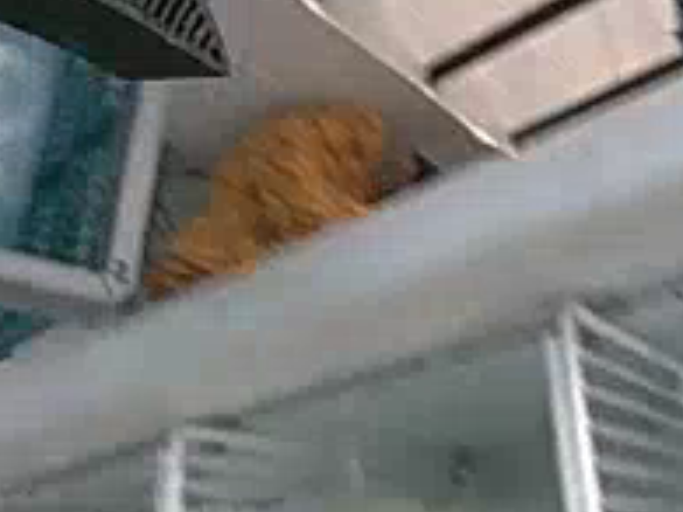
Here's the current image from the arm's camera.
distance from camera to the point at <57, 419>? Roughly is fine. 0.51 metres
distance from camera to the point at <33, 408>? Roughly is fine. 0.51 metres
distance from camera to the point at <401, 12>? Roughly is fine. 1.39 metres
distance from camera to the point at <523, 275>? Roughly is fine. 0.33 metres
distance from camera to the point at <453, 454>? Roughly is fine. 0.68 metres
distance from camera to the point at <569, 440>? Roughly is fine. 0.31 metres
